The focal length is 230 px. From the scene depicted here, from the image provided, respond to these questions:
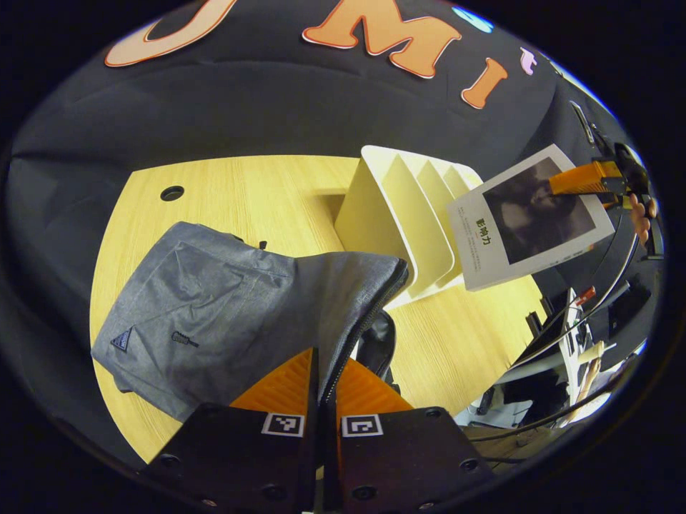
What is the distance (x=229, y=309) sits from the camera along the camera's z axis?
26.6 centimetres

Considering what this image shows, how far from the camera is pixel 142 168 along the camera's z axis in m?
0.378

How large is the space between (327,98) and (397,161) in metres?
0.274

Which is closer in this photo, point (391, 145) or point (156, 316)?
point (156, 316)

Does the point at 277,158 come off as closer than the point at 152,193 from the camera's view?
No

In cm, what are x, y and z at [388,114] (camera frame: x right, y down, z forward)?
(13.9, -45.0, 51.5)

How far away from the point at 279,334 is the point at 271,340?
1.3 centimetres

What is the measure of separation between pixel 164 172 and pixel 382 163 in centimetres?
52.4

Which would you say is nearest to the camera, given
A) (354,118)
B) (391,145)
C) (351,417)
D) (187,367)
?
(351,417)

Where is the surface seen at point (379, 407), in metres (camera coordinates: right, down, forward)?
(0.018, 0.072, 0.076)

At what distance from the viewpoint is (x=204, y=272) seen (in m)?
0.279

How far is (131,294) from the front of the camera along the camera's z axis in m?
0.207

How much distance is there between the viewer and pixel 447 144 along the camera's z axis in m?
0.702

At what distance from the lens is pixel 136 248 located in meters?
0.286

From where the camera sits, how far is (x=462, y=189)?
43.8cm

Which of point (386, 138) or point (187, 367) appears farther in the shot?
point (386, 138)

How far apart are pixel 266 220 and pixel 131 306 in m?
0.301

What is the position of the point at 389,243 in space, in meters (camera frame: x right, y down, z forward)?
(0.064, -0.021, 0.305)

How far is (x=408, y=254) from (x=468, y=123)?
29.54 inches

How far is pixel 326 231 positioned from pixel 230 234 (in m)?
0.186

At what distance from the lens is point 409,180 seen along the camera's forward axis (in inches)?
13.98

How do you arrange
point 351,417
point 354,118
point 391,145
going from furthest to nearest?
point 391,145, point 354,118, point 351,417

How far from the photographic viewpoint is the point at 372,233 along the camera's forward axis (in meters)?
0.341
